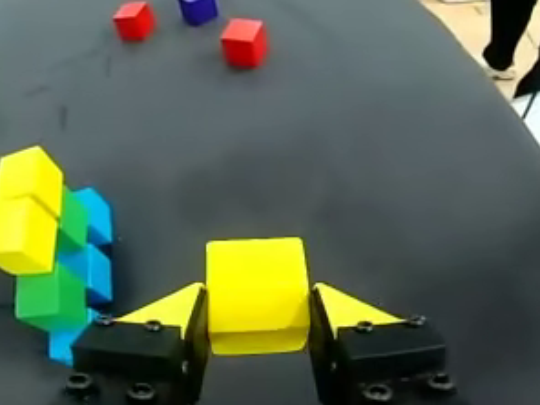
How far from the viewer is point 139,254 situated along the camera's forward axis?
245 mm

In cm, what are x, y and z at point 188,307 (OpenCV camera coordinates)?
(-2.1, 2.8, 9.8)

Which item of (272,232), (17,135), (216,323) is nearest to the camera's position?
(216,323)

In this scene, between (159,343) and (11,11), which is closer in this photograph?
(159,343)

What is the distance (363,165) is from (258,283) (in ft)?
0.552

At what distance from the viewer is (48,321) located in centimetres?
17.5

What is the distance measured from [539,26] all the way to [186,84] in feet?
6.132

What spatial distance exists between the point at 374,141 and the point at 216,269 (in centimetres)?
18.9

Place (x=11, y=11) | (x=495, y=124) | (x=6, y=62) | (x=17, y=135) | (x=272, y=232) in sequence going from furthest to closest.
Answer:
(x=11, y=11) > (x=6, y=62) > (x=17, y=135) > (x=495, y=124) > (x=272, y=232)

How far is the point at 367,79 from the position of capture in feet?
0.990

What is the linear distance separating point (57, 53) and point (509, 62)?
145.0cm

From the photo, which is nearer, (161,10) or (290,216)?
(290,216)

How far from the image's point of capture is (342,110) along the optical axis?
288 millimetres

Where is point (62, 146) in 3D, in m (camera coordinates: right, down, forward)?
(-0.182, -0.044, 0.301)

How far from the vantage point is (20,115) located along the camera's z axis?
1.086ft

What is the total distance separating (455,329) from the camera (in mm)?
198

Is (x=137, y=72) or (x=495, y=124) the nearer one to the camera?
(x=495, y=124)

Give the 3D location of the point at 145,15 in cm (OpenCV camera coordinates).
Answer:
(-13.3, -19.4, 35.5)

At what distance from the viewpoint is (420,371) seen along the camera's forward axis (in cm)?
7.4

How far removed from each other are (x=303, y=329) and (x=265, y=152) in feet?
0.599

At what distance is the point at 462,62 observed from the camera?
0.302 metres

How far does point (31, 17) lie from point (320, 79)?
45.2cm

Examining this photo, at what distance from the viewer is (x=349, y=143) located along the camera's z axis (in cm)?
27.2
